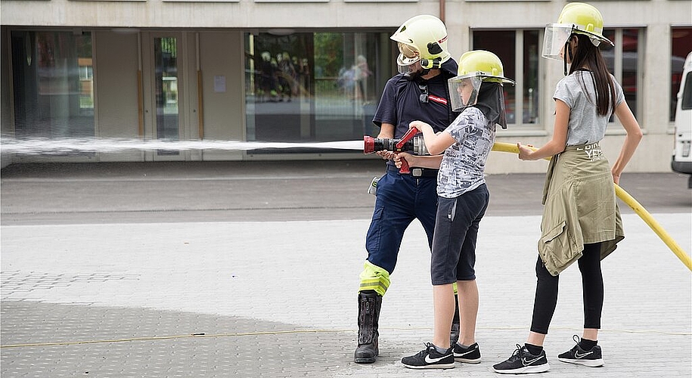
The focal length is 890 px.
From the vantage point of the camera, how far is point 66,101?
2064 centimetres

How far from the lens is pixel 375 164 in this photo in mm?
20609

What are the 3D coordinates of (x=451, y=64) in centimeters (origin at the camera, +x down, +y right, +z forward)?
(-70, 59, 500)

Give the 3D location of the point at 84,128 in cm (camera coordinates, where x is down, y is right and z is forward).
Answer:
(-140, -601, 2050)

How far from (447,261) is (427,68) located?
3.44 feet

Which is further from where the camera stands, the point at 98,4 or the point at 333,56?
the point at 333,56

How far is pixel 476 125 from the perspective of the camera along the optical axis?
4.70 meters

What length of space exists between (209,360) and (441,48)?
88.0 inches

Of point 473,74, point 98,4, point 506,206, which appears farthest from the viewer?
point 98,4

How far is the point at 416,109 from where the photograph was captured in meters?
4.97

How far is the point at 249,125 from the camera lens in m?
21.2

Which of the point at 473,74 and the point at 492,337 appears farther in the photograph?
the point at 492,337

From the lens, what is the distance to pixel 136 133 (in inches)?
822

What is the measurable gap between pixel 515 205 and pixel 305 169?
267 inches

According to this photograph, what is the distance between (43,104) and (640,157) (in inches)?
524

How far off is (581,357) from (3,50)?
17.8 metres

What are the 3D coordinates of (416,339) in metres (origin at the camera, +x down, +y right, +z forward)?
(0.96, 0.45, 5.70)

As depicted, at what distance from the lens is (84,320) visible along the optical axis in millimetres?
6312

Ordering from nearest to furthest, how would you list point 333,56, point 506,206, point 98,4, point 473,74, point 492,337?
1. point 473,74
2. point 492,337
3. point 506,206
4. point 98,4
5. point 333,56

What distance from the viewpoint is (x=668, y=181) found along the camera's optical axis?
16.8 m

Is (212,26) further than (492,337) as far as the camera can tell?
Yes

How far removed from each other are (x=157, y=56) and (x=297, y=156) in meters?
4.02

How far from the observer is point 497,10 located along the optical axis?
18.3m
